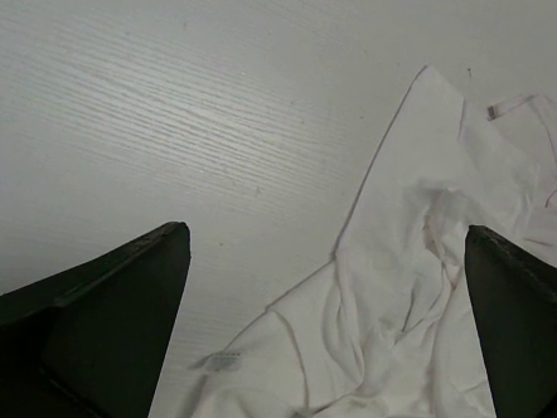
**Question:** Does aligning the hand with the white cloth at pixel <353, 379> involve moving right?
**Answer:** Yes.

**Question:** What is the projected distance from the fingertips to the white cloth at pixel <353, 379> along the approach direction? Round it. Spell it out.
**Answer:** Five centimetres.

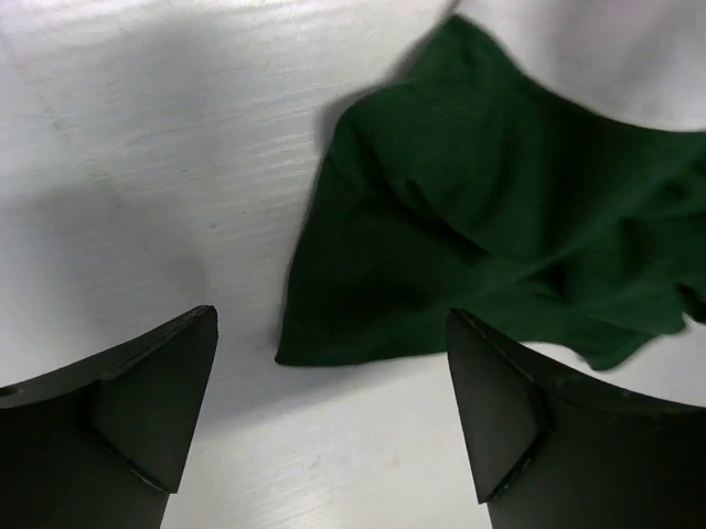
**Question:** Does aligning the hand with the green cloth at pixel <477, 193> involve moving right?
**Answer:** Yes.

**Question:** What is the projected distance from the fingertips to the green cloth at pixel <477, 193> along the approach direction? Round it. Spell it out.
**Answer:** Two centimetres.

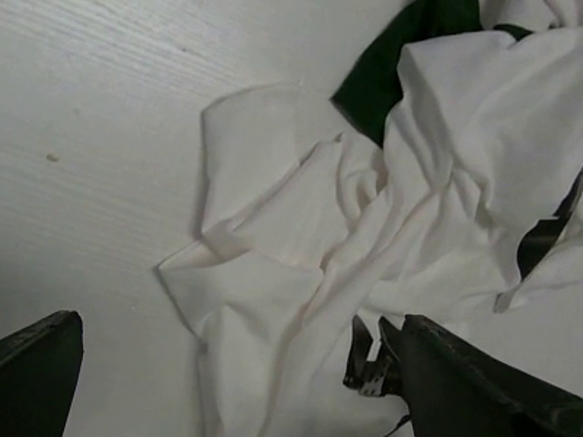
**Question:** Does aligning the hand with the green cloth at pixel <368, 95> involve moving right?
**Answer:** Yes.

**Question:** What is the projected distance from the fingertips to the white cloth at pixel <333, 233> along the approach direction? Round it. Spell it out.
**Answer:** Eighteen centimetres.

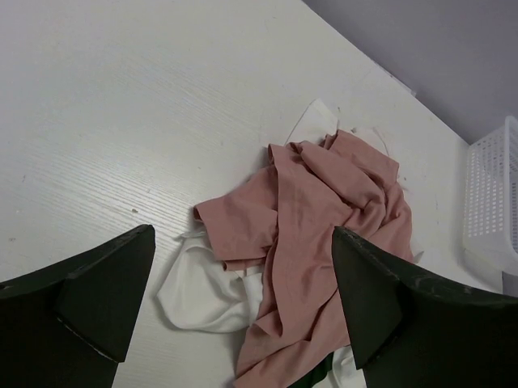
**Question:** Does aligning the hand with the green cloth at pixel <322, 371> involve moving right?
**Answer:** Yes.

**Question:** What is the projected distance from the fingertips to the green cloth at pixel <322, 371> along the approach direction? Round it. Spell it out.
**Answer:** One centimetre.

